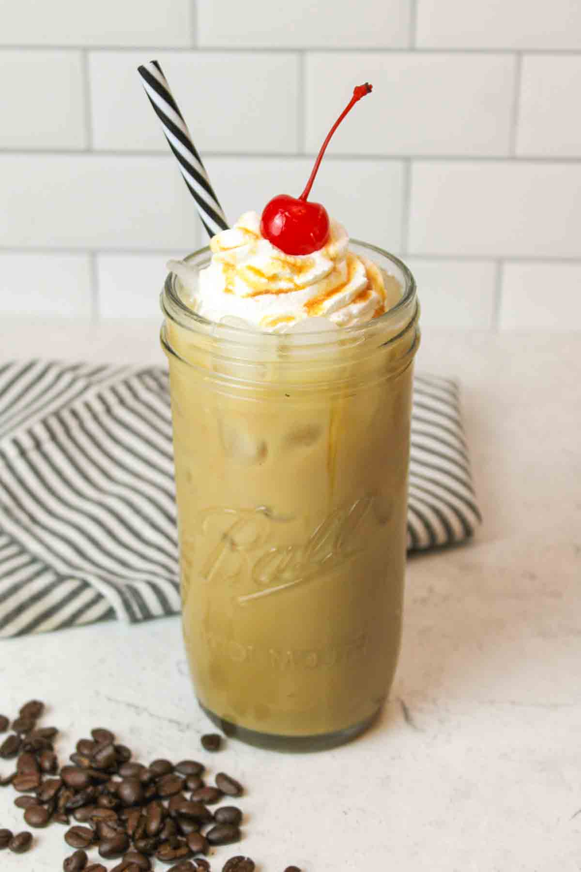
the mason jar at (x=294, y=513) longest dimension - 7.2 in
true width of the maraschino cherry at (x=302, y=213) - 0.8 in
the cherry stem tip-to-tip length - 1.8 in
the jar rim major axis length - 3.5 in
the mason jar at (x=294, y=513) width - 3.2 in
